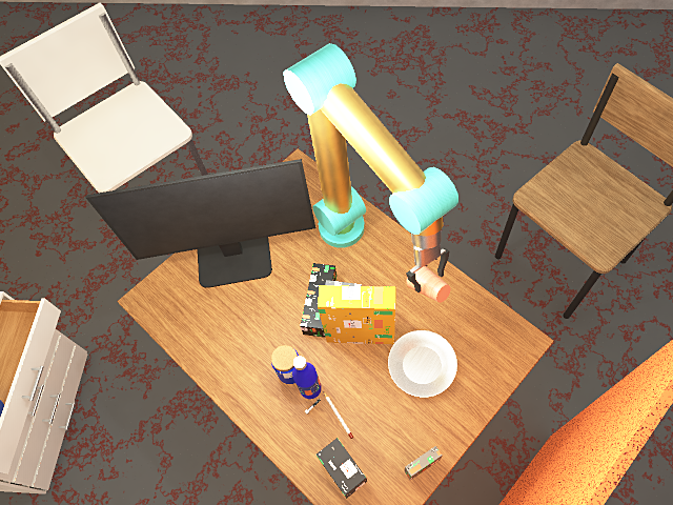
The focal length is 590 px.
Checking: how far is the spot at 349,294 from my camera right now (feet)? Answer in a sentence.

The distance from the camera to the spot at 349,294 is 4.7 feet.

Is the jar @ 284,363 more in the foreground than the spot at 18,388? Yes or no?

Yes.

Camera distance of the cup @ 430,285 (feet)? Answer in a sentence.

The z-distance from the camera to the cup @ 430,285 is 4.8 feet.

